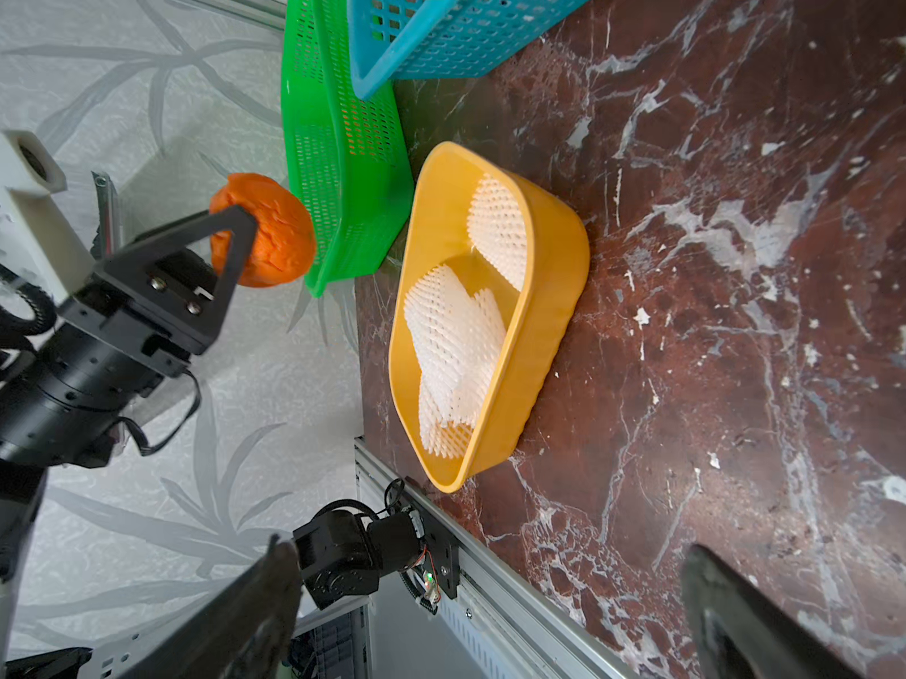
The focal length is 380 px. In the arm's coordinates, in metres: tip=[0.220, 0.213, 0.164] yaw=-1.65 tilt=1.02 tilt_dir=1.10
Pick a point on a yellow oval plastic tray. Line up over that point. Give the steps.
Yellow oval plastic tray: at (550, 329)
Where the gripper would land: (764, 431)
Gap right in the picture ≈ -0.116 m
Gap up in the picture ≈ 0.037 m
Picture right, in the arm's axes = (cos(yaw), sin(yaw)) = (cos(-1.65), sin(-1.65)) = (-0.079, -0.997)
Picture up, in the arm's axes = (-sin(yaw), cos(yaw)) = (0.997, -0.079)
Move = gap right · picture right + gap up · picture up = -0.116 · (-0.079, -0.997) + 0.037 · (0.997, -0.079) = (0.046, 0.113) m
Goal = tip + move = (0.220, 0.213) + (0.046, 0.113) = (0.266, 0.326) m
Length of the move = √(0.046² + 0.113²) = 0.122 m
Lined up before the move (within 0.02 m)? 0.122 ≥ 0.02, so no
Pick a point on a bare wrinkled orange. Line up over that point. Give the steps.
Bare wrinkled orange: at (282, 247)
Where the gripper would land: (764, 431)
Gap right in the picture ≈ -0.218 m
Gap up in the picture ≈ 0.085 m
Picture right, in the arm's axes = (cos(yaw), sin(yaw)) = (cos(-1.65), sin(-1.65)) = (-0.079, -0.997)
Picture up, in the arm's axes = (-sin(yaw), cos(yaw)) = (0.997, -0.079)
Move = gap right · picture right + gap up · picture up = -0.218 · (-0.079, -0.997) + 0.085 · (0.997, -0.079) = (0.102, 0.211) m
Goal = tip + move = (0.220, 0.213) + (0.102, 0.211) = (0.322, 0.424) m
Length of the move = √(0.102² + 0.211²) = 0.234 m
Lined up before the move (within 0.02 m)? 0.234 ≥ 0.02, so no
